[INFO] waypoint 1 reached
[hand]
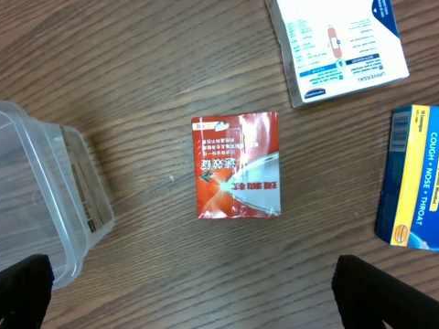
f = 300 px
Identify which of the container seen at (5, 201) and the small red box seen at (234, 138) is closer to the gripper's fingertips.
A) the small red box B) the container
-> A) the small red box
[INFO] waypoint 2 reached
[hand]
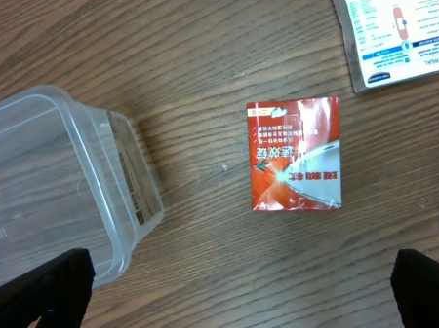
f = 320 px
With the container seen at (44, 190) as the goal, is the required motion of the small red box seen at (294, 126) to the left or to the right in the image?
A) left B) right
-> A) left
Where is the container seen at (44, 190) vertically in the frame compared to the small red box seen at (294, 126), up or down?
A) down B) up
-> A) down
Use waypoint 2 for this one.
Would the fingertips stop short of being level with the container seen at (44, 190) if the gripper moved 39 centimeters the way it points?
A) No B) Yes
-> A) No
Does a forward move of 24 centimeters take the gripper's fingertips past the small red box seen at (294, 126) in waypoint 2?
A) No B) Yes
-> B) Yes
